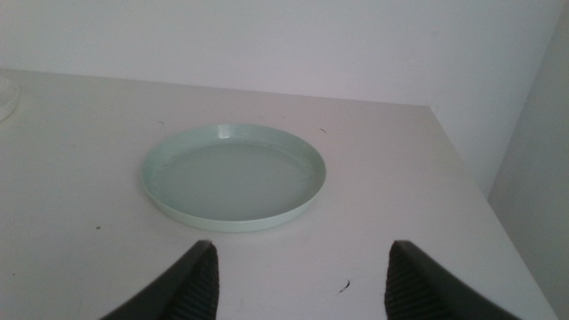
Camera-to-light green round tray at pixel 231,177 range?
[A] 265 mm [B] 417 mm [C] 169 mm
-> [B]
